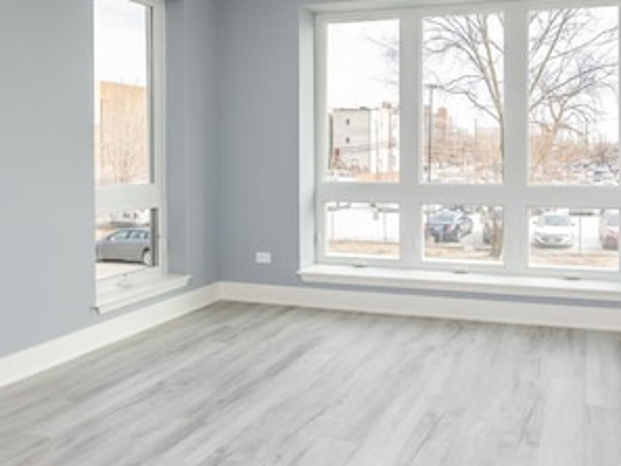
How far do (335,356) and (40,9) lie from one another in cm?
258

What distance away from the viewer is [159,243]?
494 centimetres

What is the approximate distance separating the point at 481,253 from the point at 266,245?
1.73 meters

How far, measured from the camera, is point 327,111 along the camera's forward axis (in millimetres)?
5087

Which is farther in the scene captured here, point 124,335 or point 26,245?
point 124,335

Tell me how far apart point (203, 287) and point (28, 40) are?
2278mm

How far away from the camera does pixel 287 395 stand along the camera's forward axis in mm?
3252

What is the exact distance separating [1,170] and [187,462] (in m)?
1.88

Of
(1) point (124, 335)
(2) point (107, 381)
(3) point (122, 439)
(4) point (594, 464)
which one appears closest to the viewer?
(4) point (594, 464)

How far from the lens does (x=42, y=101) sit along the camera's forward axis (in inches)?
146

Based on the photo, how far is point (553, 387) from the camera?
10.2ft

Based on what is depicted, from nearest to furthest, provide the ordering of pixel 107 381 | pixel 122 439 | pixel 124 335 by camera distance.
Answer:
pixel 122 439 < pixel 107 381 < pixel 124 335

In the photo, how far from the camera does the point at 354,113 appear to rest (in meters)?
4.97

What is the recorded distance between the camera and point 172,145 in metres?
4.83

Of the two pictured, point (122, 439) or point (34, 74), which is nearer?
point (122, 439)

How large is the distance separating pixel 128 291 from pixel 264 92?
180 cm

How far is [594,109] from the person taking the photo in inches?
162

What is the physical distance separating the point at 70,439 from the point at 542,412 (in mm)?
2068

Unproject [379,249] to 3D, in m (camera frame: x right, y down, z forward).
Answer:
(0.58, 0.12, 5.03)

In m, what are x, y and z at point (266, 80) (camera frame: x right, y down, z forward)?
(-0.33, -1.24, 5.01)

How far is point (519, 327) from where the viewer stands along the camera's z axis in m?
4.22

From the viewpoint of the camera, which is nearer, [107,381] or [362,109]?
[107,381]

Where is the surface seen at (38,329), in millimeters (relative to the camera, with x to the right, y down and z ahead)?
(-1461, 505, 3824)
